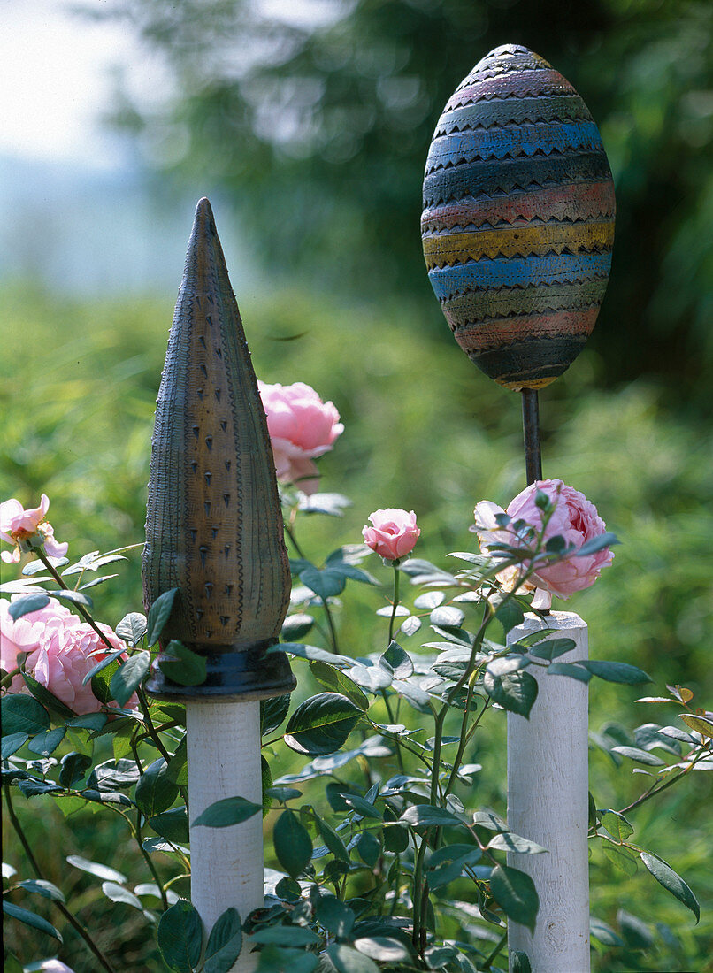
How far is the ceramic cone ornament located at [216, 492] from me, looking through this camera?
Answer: 30.6 inches
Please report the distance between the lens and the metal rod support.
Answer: 37.7 inches
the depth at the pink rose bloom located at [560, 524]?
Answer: 32.5 inches
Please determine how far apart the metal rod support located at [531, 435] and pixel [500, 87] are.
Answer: 10.3 inches
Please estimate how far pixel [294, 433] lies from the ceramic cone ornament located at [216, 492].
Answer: 10.1 inches
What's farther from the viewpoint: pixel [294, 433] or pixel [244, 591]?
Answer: Pixel [294, 433]
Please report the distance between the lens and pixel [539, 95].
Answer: 35.3 inches
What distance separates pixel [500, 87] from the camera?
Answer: 35.6 inches
